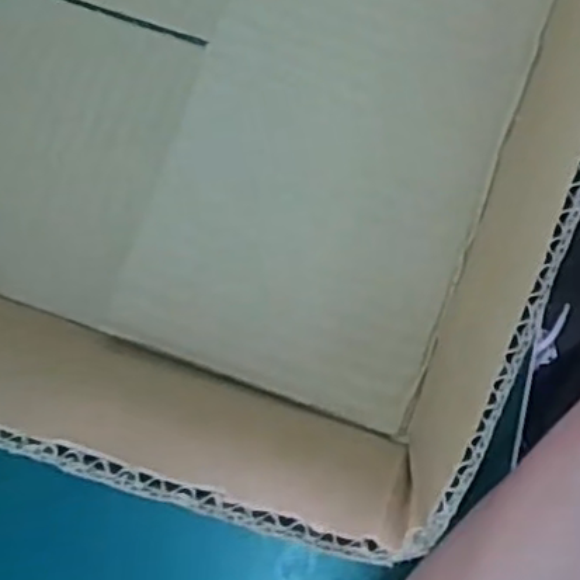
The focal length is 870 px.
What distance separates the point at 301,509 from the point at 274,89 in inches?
5.02

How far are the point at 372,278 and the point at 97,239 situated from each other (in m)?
0.09

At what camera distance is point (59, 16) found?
0.961ft

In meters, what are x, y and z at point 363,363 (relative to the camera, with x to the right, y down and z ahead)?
(0.023, 0.022, 0.271)

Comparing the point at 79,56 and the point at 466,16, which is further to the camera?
the point at 79,56

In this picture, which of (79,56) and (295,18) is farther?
(79,56)

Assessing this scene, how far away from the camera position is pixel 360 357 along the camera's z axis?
10.67 inches

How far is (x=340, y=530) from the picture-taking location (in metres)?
0.20

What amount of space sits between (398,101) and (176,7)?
3.14 inches

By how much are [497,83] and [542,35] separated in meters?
0.02

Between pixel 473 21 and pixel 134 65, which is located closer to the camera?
pixel 473 21

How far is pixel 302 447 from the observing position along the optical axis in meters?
0.24

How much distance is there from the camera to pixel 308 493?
208 mm

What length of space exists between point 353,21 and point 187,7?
5.5cm

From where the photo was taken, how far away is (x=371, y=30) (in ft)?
0.85

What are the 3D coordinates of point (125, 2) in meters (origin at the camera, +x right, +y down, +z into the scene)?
(-0.055, -0.096, 0.289)

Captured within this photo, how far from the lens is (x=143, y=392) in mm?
253

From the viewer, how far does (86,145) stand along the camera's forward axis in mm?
282

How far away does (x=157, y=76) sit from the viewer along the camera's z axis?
10.93 inches

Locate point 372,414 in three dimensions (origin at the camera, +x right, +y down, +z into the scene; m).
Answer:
(0.026, 0.037, 0.273)

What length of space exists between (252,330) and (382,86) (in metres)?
0.08
